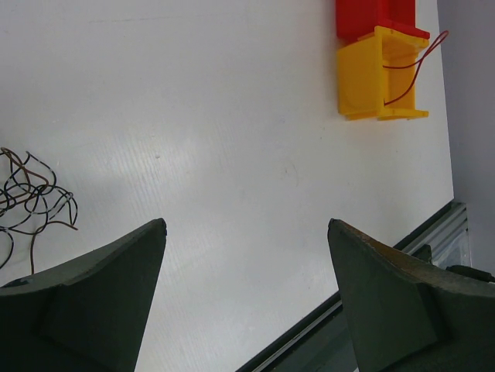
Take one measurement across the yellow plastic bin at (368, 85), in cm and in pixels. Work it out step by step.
Physical size: about 12.3 cm
Edges: (383, 27), (383, 119)
Apparent size = 119 - 27 = 92 px
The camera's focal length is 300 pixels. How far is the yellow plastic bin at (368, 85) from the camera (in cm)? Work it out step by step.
Distance = focal length * physical size / apparent size = 300 * 12.3 / 92 = 40.1 cm
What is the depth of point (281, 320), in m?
0.447
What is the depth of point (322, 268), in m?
0.488
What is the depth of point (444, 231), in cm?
71.7
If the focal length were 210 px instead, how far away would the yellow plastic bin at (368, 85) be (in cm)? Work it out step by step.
Distance = focal length * physical size / apparent size = 210 * 12.3 / 92 = 28.1 cm
